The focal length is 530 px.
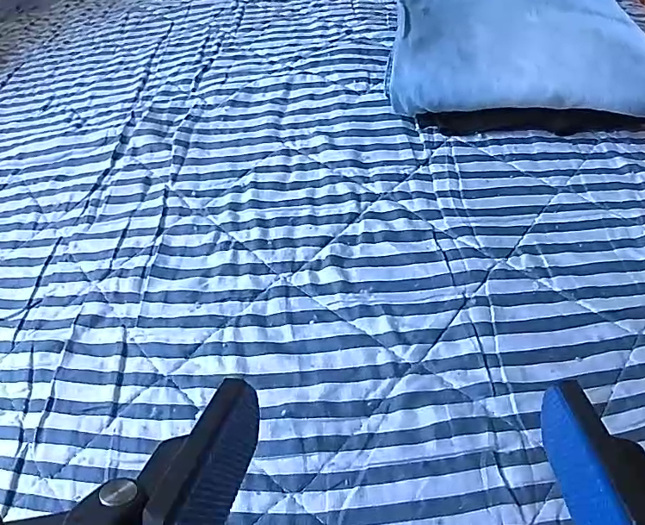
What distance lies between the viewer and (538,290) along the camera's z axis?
31.6 cm

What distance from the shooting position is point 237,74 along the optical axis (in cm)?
53.8

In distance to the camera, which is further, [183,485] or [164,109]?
[164,109]

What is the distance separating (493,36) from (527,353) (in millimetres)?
308

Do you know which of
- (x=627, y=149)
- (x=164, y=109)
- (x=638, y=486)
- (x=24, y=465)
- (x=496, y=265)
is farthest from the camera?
(x=164, y=109)

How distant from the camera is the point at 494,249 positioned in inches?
13.49

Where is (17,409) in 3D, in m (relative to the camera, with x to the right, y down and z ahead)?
(-0.195, 0.091, 0.291)

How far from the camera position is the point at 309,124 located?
0.461 m

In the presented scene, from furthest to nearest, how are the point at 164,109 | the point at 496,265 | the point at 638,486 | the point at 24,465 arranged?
the point at 164,109 → the point at 496,265 → the point at 24,465 → the point at 638,486

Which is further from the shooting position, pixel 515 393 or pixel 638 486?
pixel 515 393

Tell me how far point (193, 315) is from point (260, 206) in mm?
102

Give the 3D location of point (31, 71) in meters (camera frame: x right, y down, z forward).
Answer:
(-0.410, -0.255, 0.631)

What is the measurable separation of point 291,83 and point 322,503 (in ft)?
1.300

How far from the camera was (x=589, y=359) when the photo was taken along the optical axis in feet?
0.913

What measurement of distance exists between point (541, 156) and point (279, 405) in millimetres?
286

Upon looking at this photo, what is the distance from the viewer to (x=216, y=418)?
97 millimetres

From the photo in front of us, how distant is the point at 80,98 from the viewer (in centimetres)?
54.9

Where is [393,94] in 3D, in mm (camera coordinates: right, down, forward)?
(57, -140, 431)

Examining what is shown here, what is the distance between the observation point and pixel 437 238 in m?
0.355

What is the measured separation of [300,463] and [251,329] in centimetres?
9.0

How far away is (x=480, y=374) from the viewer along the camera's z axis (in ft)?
0.926

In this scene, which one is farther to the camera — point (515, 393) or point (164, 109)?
point (164, 109)

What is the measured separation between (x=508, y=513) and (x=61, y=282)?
0.325m
